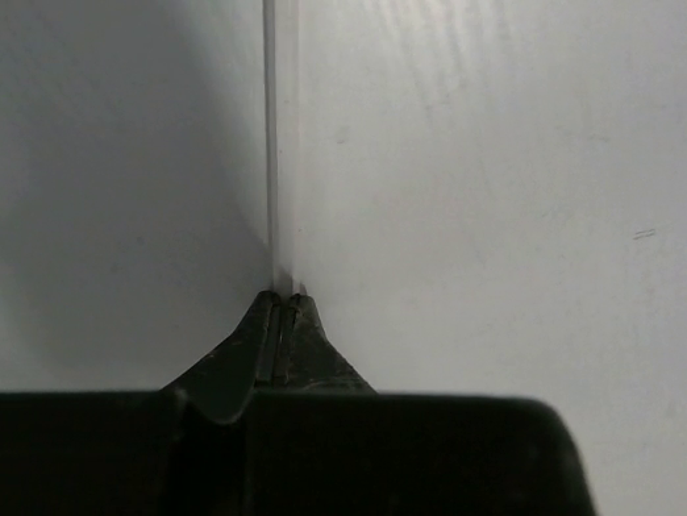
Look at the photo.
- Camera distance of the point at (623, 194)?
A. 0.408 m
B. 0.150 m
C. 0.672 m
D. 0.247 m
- B. 0.150 m
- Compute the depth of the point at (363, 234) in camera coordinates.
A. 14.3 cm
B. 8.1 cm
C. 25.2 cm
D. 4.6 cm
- A. 14.3 cm
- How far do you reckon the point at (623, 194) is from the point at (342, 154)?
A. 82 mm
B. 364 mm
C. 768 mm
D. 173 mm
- A. 82 mm
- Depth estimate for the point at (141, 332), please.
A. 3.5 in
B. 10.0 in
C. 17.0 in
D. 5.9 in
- D. 5.9 in
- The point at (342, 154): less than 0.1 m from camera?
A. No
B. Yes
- A. No
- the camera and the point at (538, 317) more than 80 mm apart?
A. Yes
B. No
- A. Yes
